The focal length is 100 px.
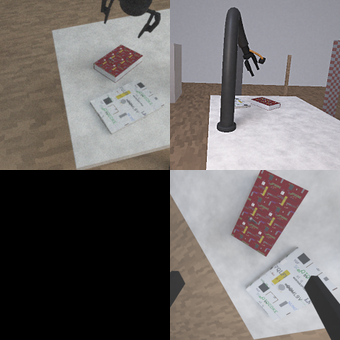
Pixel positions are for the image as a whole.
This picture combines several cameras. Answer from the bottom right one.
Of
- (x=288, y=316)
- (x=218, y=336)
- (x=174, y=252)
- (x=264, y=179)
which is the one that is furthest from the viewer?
(x=218, y=336)

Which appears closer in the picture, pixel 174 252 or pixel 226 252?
pixel 226 252

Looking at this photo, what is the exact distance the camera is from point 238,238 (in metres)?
0.29

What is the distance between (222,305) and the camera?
1357mm

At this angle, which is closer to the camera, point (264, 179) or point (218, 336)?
point (264, 179)

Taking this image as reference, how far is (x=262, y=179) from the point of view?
0.24 metres

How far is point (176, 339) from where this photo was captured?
1822mm

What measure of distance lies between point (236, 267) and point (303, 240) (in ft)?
0.73

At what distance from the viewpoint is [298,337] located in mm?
1175

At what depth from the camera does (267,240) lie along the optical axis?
26.7 centimetres

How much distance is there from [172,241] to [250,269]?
1.54m

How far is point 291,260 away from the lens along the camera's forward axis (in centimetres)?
28.0

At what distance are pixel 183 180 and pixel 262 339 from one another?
5.650 feet

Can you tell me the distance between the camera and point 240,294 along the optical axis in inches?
14.28

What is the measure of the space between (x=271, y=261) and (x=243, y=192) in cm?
22.0

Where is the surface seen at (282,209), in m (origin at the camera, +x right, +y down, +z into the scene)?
(0.066, -0.109, 0.244)

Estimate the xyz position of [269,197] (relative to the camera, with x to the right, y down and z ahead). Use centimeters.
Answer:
(3.5, -14.0, 24.4)
